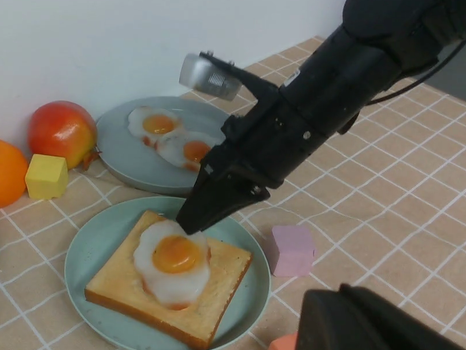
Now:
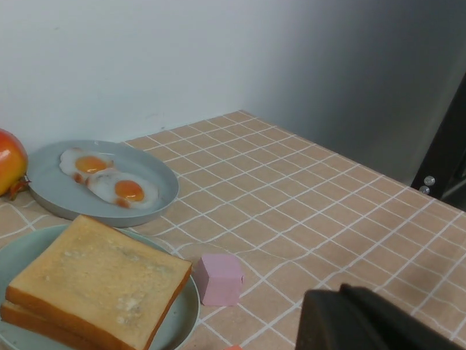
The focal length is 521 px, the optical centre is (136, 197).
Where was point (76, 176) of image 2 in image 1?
[145, 138]
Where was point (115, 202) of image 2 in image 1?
[184, 166]
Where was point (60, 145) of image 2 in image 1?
[128, 105]
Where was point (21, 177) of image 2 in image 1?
[92, 149]
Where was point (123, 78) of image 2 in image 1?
[188, 27]
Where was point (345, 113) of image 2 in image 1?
hidden
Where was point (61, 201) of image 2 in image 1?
[132, 168]
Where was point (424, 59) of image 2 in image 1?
out of view
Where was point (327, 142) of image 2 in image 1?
hidden
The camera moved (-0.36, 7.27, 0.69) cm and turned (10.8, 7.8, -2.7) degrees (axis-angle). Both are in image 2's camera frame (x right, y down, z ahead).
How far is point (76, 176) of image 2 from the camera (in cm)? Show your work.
Match in image 1: (145, 138)
Lens distortion: small
Corrected for the turn = (145, 138) rotated by (-10.8, -7.8, 2.7) degrees = (74, 235)
Parallax in y = 235 - 176 = 59 px
Pixels from centre = 235 - 197 = 38 px
Depth = (focal length · move down - pixels from centre · move ahead) / parallax = (521 · 7.27 - 38 · 0.69) / 59 = (3787.67 - 26.22) / 59 = 3761.45 / 59 = 63.8 cm
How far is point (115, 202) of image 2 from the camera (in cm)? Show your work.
Match in image 1: (184, 166)
Lens distortion: small
Corrected for the turn = (184, 166) rotated by (-10.8, -7.8, 2.7) degrees = (112, 265)
Parallax in y = 265 - 202 = 63 px
Pixels from centre = 265 - 197 = 68 px
Depth = (focal length · move down - pixels from centre · move ahead) / parallax = (521 · 7.27 - 68 · 0.69) / 63 = (3787.67 - 46.92) / 63 = 3740.75 / 63 = 59.4 cm
